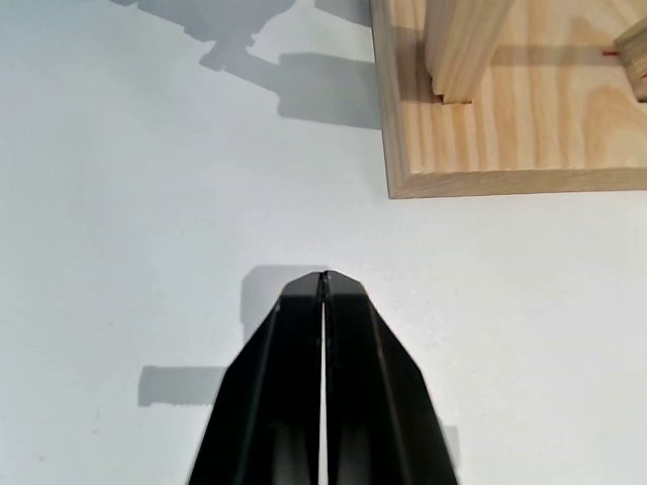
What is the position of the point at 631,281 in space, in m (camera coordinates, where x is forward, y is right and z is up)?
(0.140, 0.142, -0.010)

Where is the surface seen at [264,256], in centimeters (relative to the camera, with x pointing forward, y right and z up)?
(14.2, -2.7, 0.2)

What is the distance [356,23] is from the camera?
6.90 inches

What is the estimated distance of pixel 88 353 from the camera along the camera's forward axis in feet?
0.431

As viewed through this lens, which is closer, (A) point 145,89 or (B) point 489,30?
(B) point 489,30

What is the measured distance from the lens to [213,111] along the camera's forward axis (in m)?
0.160

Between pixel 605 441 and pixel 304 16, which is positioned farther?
pixel 304 16

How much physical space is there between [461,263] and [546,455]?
3.30 inches

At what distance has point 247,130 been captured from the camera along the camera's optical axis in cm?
15.8

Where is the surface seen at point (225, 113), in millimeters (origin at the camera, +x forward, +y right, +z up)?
(160, -51, 76)

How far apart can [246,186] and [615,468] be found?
0.201m

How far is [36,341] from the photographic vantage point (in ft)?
0.434

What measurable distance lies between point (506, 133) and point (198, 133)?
145mm

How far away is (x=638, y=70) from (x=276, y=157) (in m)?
0.173

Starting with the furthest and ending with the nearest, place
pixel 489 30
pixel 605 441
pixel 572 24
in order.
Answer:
pixel 572 24, pixel 605 441, pixel 489 30

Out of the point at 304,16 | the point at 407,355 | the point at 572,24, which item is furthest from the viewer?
the point at 304,16

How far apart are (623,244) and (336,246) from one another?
5.37 inches

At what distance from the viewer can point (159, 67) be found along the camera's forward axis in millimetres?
167

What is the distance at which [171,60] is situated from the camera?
0.168 metres

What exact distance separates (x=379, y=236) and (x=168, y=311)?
0.333ft

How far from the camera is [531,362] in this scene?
0.131 m

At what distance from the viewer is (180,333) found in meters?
0.134
